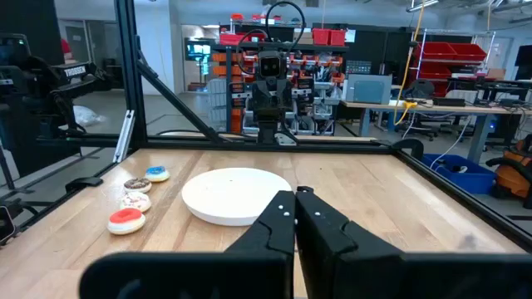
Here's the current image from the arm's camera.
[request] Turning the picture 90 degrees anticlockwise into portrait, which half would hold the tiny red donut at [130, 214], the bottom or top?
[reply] bottom
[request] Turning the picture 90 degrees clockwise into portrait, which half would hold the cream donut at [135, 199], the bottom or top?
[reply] top
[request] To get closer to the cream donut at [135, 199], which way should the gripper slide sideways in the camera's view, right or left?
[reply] left
